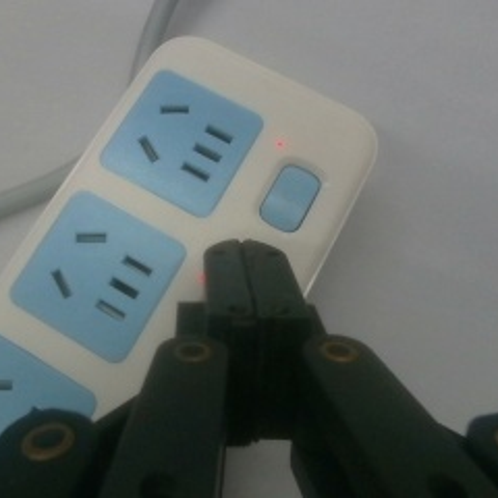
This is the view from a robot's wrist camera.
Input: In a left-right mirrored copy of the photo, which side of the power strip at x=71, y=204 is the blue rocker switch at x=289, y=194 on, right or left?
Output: left
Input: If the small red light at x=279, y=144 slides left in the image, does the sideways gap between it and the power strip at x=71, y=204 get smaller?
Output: yes
